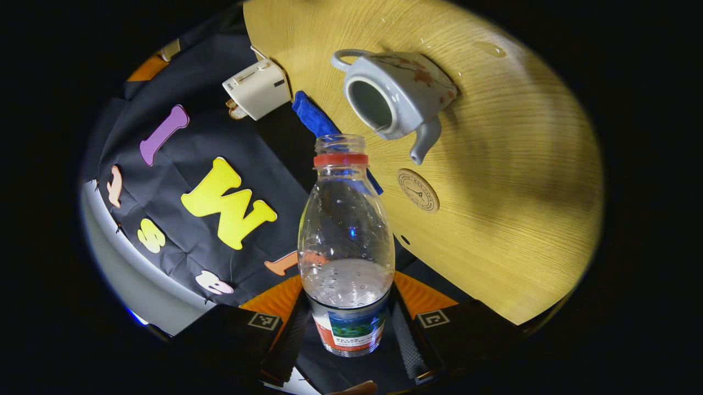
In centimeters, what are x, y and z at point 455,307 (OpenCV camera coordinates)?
(5.4, 6.3, 6.0)

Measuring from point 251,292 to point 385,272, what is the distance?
99.4cm

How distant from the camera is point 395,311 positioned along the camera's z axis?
0.270 ft

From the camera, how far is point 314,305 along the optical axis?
0.088 meters

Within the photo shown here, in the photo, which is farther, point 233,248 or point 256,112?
point 233,248

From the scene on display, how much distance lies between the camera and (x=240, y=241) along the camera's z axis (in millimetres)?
597

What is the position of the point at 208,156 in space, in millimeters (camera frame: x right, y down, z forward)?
(-518, -181, 457)

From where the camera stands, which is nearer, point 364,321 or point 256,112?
point 364,321

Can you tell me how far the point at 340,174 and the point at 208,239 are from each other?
79.6 centimetres

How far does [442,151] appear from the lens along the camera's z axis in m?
0.184

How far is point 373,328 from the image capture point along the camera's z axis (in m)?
0.090

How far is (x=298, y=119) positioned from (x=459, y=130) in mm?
548

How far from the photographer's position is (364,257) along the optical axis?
0.084 m

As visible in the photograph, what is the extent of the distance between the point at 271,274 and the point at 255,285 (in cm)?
15.2

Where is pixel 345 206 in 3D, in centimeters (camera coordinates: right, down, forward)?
(-0.3, 0.4, 8.6)

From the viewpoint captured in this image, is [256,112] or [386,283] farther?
[256,112]

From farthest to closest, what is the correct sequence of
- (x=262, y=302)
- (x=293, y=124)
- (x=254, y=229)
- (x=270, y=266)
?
1. (x=270, y=266)
2. (x=254, y=229)
3. (x=293, y=124)
4. (x=262, y=302)

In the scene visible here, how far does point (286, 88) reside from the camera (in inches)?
13.47

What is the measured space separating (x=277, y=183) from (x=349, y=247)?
554 millimetres

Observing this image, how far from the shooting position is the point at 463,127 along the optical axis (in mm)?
131

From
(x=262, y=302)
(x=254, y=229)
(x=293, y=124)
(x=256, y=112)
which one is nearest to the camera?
(x=262, y=302)

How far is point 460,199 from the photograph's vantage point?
0.213 meters

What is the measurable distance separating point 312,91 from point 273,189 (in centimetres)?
38.7
